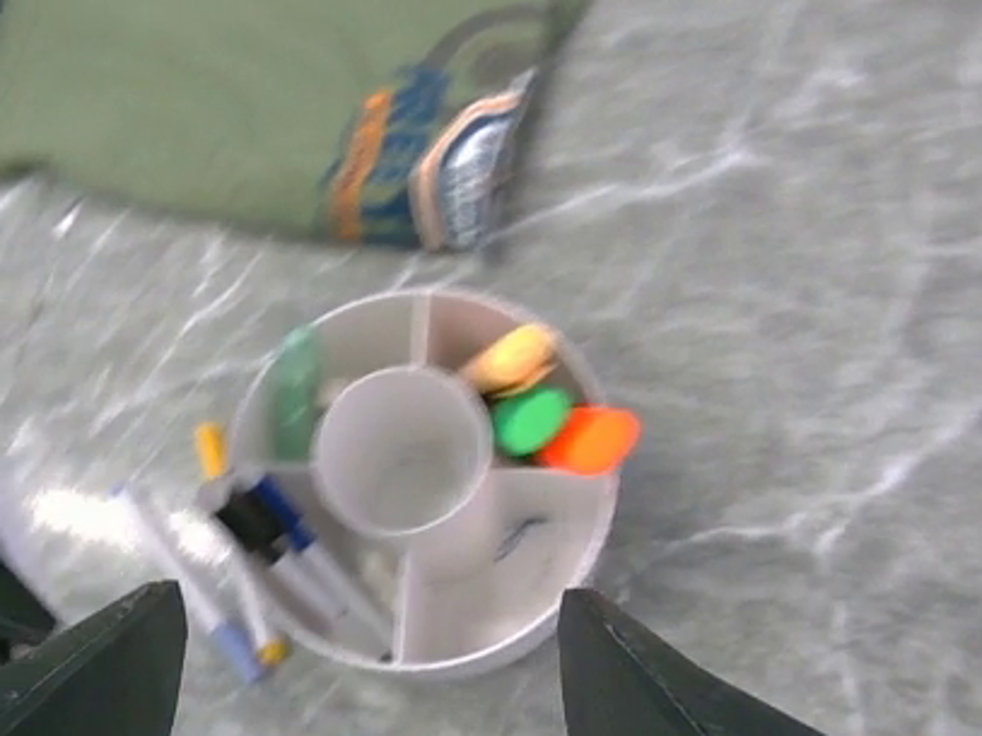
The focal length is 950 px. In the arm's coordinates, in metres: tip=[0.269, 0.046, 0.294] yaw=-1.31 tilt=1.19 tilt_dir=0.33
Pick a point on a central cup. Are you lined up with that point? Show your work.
Central cup: pixel (406, 440)
Where the gripper would land if it went straight down: (518, 726)
Offset right in the image ~ -0.038 m
Offset up in the image ~ 0.115 m
Image right, in the arm's axes = (cos(yaw), sin(yaw)) = (cos(-1.31), sin(-1.31)) = (0.258, -0.966)
Image up, in the arm's axes = (-sin(yaw), cos(yaw)) = (0.966, 0.258)
Move = offset right * image right + offset up * image up = -0.038 * (0.258, -0.966) + 0.115 * (0.966, 0.258) = (0.101, 0.066) m
New position = tip + move = (0.269, 0.046) + (0.101, 0.066) = (0.370, 0.112) m
Distance to move = sqrt(0.101**2 + 0.066**2) = 0.121 m
Lined up (within 0.02 m)? 0.121 >= 0.02, so no
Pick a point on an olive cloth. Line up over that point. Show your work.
Olive cloth: pixel (276, 73)
Where the gripper would land if it went straight down: (518, 726)
Offset right in the image ~ -0.115 m
Offset up in the image ~ 0.344 m
Image right, in the arm's axes = (cos(yaw), sin(yaw)) = (cos(-1.31), sin(-1.31)) = (0.258, -0.966)
Image up, in the arm's axes = (-sin(yaw), cos(yaw)) = (0.966, 0.258)
Move = offset right * image right + offset up * image up = -0.115 * (0.258, -0.966) + 0.344 * (0.966, 0.258) = (0.303, 0.200) m
New position = tip + move = (0.269, 0.046) + (0.303, 0.200) = (0.572, 0.246) m
Distance to move = sqrt(0.303**2 + 0.200**2) = 0.363 m
Lined up already (within 0.02 m)? 0.363 >= 0.02, so no
